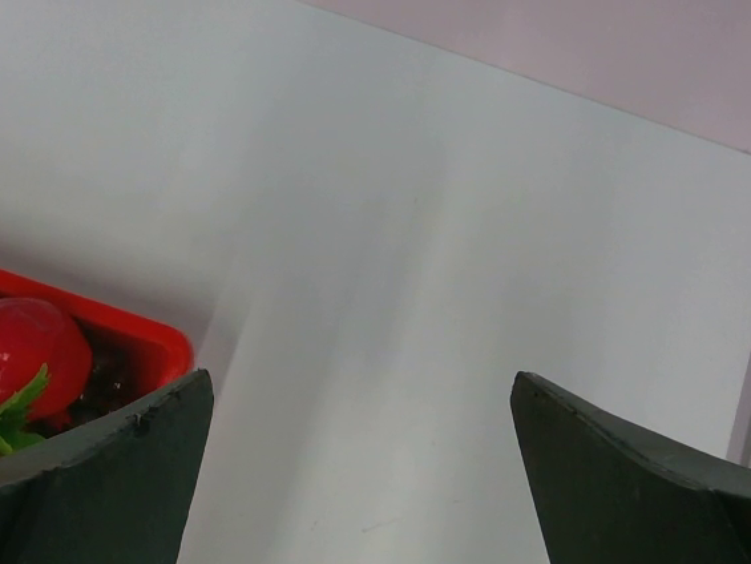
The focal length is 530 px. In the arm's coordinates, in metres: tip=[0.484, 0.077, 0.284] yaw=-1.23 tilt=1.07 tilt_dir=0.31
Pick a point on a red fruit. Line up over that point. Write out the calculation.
Red fruit: pixel (13, 351)
Where the gripper would land: (342, 403)
Offset right in the image ≈ -0.189 m
Offset up in the image ≈ 0.027 m
Image right, in the arm's axes = (cos(yaw), sin(yaw)) = (cos(-1.23), sin(-1.23)) = (0.334, -0.942)
Image up, in the arm's axes = (-sin(yaw), cos(yaw)) = (0.942, 0.334)
Move = offset right × image right + offset up × image up = -0.189 × (0.334, -0.942) + 0.027 × (0.942, 0.334) = (-0.038, 0.187) m
Goal = tip + move = (0.484, 0.077) + (-0.038, 0.187) = (0.446, 0.264) m
Distance to move = √((-0.038)² + 0.187²) = 0.191 m
Lined up before the move (within 0.02 m)? 0.191 ≥ 0.02, so no
